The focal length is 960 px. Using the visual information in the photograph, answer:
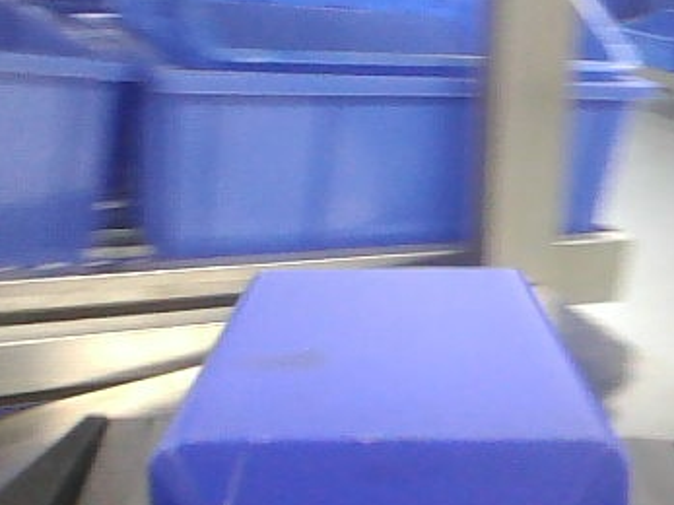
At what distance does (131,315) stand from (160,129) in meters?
0.15

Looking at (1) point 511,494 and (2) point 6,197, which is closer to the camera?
(1) point 511,494

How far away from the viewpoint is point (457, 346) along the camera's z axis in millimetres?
99

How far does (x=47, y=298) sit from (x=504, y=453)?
2.178 ft

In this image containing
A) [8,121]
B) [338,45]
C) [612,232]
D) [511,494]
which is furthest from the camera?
[338,45]

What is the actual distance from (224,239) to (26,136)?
0.550ft

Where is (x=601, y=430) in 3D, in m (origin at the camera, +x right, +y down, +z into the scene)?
(0.023, 0.015, 0.083)

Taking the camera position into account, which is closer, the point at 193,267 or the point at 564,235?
the point at 193,267

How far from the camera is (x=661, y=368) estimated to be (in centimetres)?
69.3

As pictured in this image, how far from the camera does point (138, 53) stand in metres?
0.78

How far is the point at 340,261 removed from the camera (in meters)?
0.79

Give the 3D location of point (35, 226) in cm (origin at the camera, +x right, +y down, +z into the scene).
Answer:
(-23.6, -2.0, 76.7)

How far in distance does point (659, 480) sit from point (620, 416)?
564mm

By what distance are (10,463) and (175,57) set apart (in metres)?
0.34

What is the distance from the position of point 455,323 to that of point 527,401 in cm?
1.9

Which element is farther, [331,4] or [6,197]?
[331,4]

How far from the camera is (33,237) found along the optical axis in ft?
2.52

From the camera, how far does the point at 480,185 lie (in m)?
0.84

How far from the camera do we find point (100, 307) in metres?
0.73

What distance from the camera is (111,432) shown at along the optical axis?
109 millimetres

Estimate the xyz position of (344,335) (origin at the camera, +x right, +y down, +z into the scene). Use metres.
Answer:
(0.001, 0.009, 0.102)

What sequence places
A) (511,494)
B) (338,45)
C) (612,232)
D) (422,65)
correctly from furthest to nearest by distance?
1. (338,45)
2. (612,232)
3. (422,65)
4. (511,494)

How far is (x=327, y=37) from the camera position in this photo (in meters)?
1.04
